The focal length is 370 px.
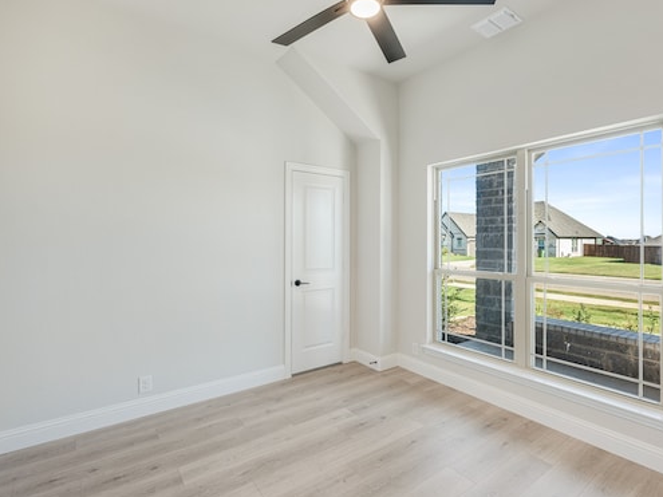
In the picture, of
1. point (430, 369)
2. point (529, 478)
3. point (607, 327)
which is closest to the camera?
point (529, 478)

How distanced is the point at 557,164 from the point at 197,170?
295 centimetres

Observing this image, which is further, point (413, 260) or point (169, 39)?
point (413, 260)

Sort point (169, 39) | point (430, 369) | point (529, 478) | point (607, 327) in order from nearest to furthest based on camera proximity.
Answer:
point (529, 478) → point (607, 327) → point (169, 39) → point (430, 369)

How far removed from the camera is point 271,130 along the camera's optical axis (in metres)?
3.63

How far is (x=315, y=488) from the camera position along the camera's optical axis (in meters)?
2.15

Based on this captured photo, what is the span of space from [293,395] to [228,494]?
127 centimetres

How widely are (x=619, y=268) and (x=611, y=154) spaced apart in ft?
2.63

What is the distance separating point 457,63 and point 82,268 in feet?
11.6

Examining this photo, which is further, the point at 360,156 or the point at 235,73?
the point at 360,156

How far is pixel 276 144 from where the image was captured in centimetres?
367

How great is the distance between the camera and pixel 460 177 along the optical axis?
11.7ft

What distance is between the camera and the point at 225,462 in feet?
7.95

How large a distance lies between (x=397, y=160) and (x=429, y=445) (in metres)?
2.79

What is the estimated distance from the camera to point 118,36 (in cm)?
294

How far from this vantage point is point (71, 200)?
9.15 feet

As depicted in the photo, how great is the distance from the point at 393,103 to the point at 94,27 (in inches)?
106

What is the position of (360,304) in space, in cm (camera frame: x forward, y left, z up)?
(421, -35, -63)

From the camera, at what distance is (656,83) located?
2.10 m

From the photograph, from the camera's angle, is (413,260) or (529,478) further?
(413,260)

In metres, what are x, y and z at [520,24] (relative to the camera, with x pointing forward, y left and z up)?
(2.81, -1.50, 1.77)

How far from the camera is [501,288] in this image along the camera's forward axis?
3.21 metres

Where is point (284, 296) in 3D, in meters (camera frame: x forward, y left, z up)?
(3.76, 0.45, -0.48)
